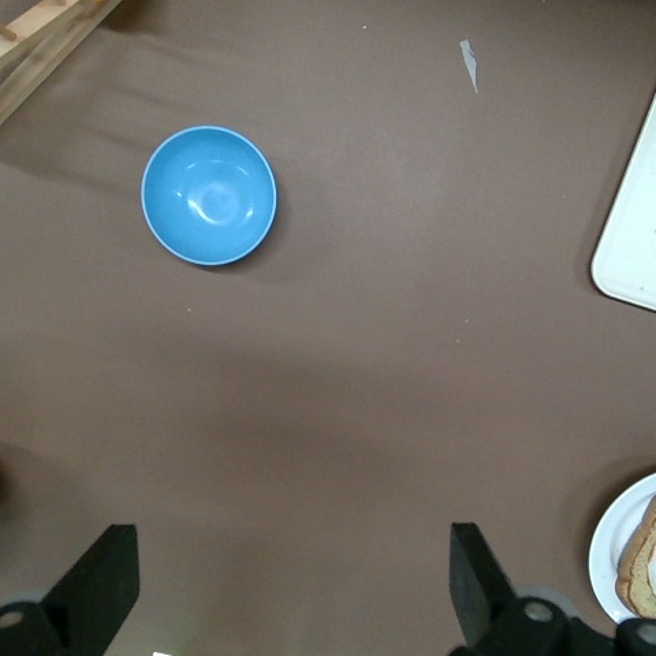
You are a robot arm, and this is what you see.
### What's the blue bowl's width? Tell me briefly.
The blue bowl: about 133 millimetres.

